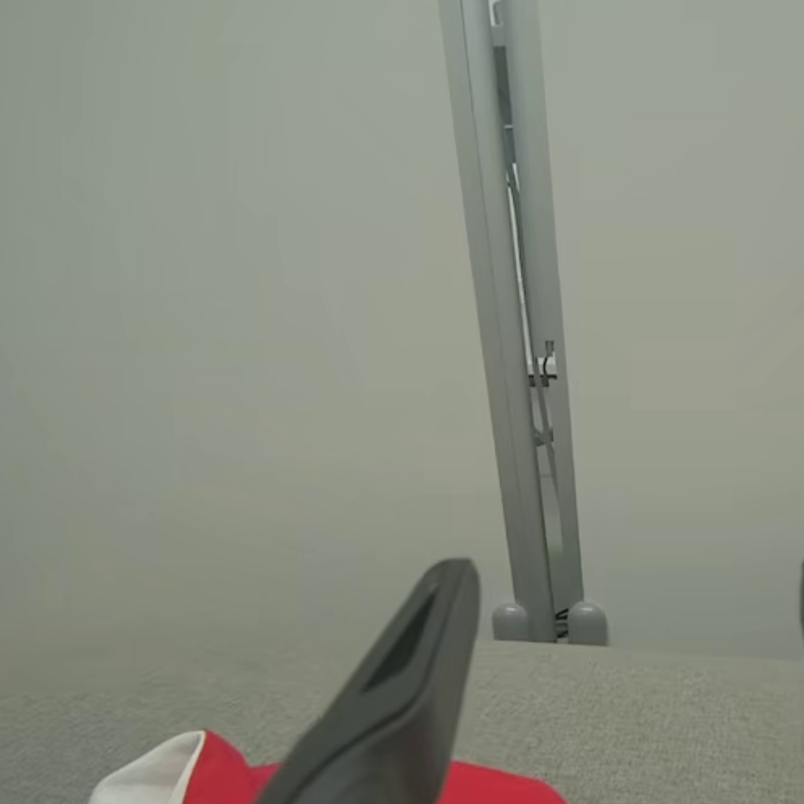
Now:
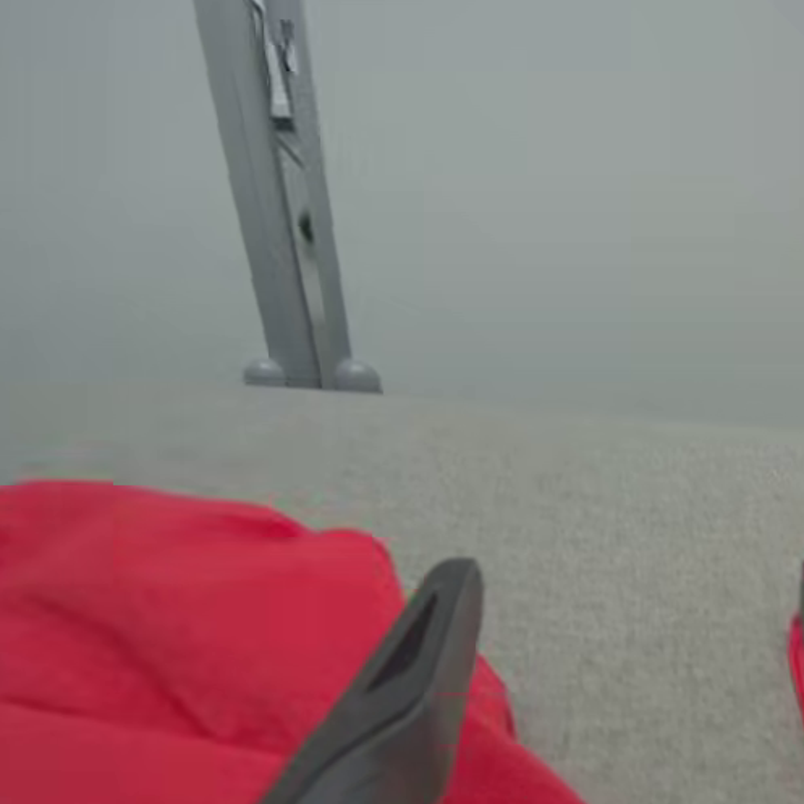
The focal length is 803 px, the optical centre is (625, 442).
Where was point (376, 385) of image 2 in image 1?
[604, 627]
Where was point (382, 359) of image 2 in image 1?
[609, 601]
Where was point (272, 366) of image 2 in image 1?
[517, 609]
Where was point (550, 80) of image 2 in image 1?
[761, 357]
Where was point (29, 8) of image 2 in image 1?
[349, 332]
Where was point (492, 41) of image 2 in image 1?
[710, 331]
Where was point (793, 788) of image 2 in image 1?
out of view
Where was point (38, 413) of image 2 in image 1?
hidden
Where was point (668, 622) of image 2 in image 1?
out of view
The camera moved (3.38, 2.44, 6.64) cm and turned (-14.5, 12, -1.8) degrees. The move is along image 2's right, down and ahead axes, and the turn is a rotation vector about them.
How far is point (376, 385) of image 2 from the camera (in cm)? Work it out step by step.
Same point in image 1: (604, 627)
Lens distortion: small
Corrected for the turn = (604, 627) rotated by (14.5, -12, 1.8) degrees = (431, 419)
Disparity in x = 431 - 376 = 55 px
Pixels from centre = 431 - 625 = -194 px
Depth = (focal length * move right - pixels from centre * move ahead) / disparity = (803 * 3.38 - (-194) * 6.64) / 55 = (2714.14 - (-1288.16)) / 55 = 4002.3 / 55 = 72.8 cm
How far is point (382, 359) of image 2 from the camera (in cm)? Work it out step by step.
Same point in image 1: (609, 601)
Lens distortion: small
Corrected for the turn = (609, 601) rotated by (14.5, -12, 1.8) degrees = (437, 393)
Disparity in x = 437 - 382 = 55 px
Pixels from centre = 437 - 625 = -188 px
Depth = (focal length * move right - pixels from centre * move ahead) / disparity = (803 * 3.38 - (-188) * 6.64) / 55 = (2714.14 - (-1248.32)) / 55 = 3962.46 / 55 = 72.0 cm
